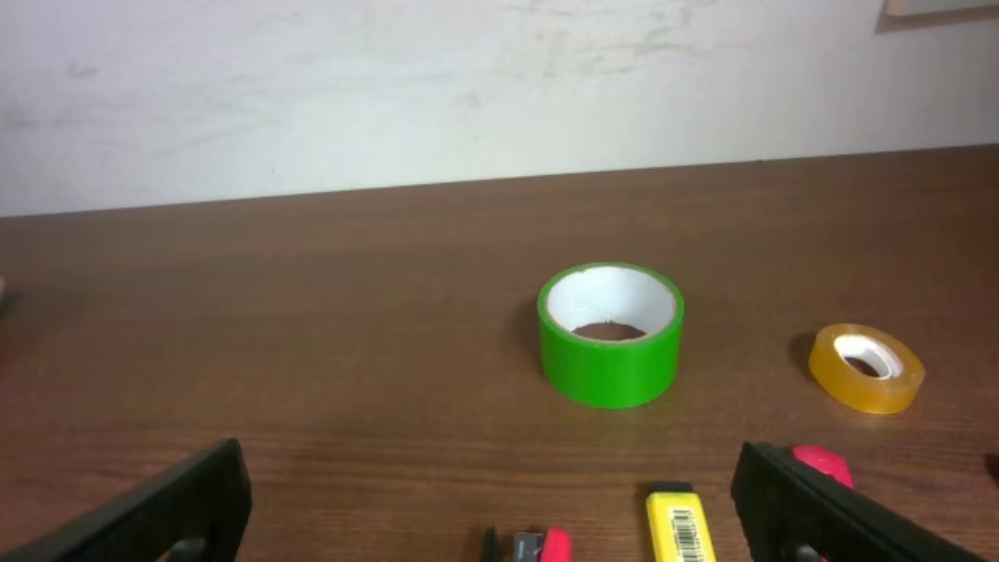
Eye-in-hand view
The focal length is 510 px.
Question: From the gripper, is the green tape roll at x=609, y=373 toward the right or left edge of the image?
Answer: right

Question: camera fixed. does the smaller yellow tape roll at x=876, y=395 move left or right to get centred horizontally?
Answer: left

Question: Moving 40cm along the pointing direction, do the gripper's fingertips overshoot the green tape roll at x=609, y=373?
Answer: yes

